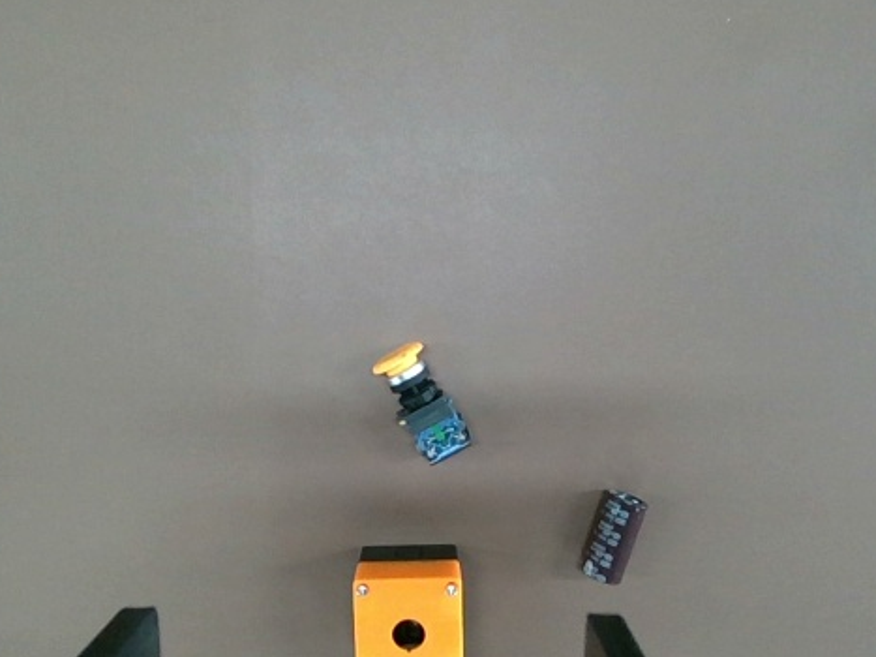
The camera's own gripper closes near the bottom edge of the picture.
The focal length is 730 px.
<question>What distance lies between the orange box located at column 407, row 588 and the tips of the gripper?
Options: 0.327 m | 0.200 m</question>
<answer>0.327 m</answer>
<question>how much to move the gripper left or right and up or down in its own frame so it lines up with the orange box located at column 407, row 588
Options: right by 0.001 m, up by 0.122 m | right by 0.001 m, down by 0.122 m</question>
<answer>right by 0.001 m, down by 0.122 m</answer>
